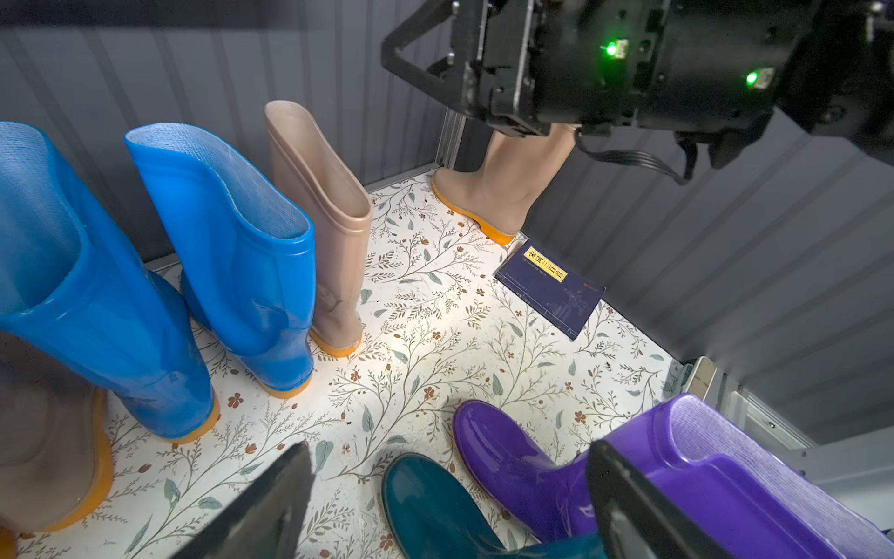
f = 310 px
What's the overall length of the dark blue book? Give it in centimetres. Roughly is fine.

about 18cm

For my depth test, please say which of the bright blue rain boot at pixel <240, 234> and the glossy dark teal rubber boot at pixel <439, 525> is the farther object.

the glossy dark teal rubber boot

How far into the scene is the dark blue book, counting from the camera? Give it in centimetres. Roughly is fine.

about 62cm

